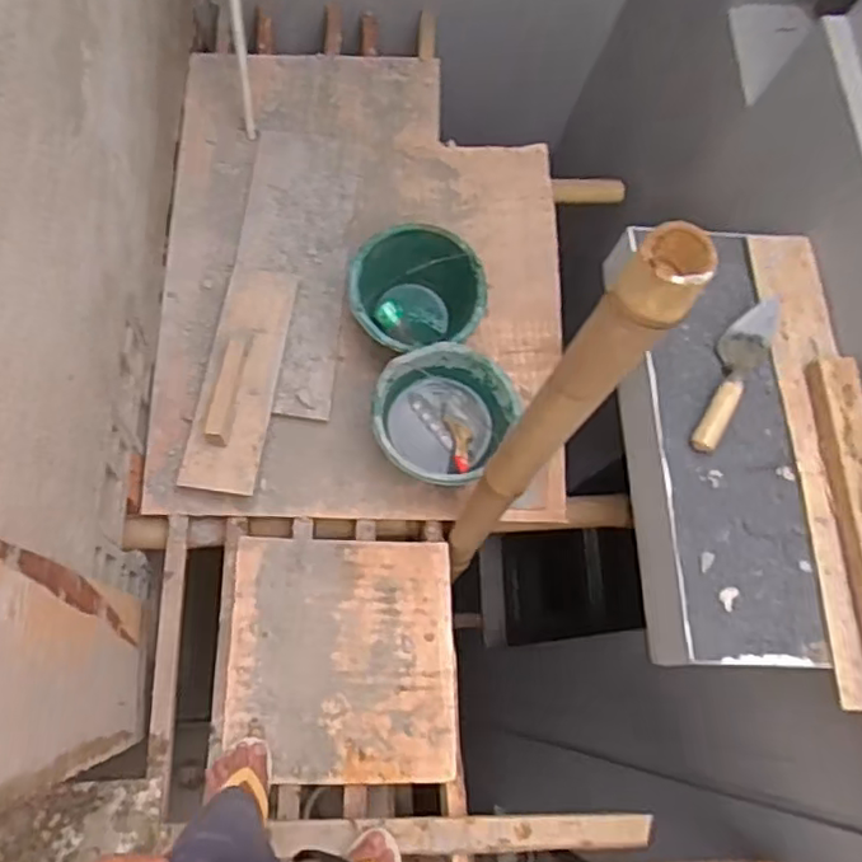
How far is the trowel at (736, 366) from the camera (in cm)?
115.7
